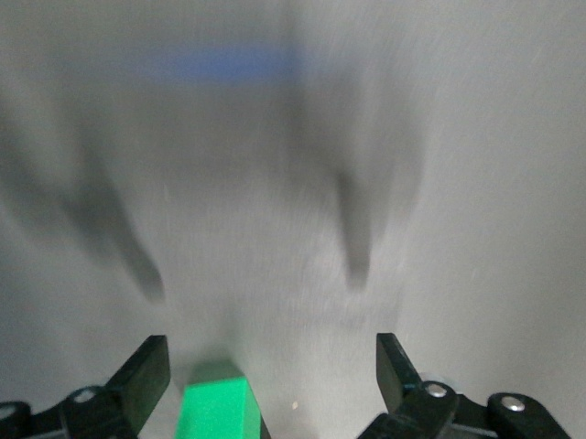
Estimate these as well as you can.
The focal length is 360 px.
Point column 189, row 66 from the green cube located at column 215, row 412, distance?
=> Looks like 156 mm.
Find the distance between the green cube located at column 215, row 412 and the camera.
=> 174 mm from the camera.
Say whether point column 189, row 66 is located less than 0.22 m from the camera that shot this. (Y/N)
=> Y
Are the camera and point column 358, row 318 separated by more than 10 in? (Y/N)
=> N
